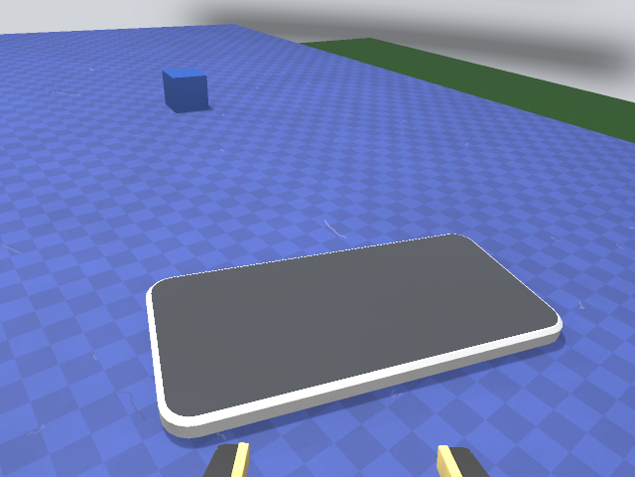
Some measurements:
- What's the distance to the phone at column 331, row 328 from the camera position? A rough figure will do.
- The depth of the phone at column 331, row 328 is 165 mm.
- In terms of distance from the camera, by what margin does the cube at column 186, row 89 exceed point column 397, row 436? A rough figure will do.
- Depth-wise, the cube at column 186, row 89 exceeds point column 397, row 436 by 234 mm.
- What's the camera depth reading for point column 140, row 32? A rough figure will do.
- Along the camera's viewing axis, point column 140, row 32 is 670 mm out.
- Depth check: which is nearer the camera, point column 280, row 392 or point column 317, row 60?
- Of point column 280, row 392 and point column 317, row 60, the shallower in depth is point column 280, row 392.
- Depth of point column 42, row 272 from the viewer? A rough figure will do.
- The range from the camera to point column 42, row 272 is 195 mm.
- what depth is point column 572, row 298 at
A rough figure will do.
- Point column 572, row 298 has a depth from the camera of 202 mm.
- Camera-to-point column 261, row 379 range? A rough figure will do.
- From the viewpoint of this photo, point column 261, row 379 is 144 mm away.
